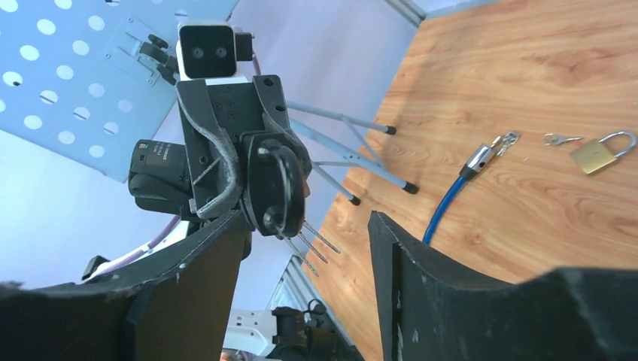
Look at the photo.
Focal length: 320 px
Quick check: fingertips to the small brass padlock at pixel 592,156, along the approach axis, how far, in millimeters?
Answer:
182 millimeters.
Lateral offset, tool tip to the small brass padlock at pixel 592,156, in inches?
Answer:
13 inches to the right.
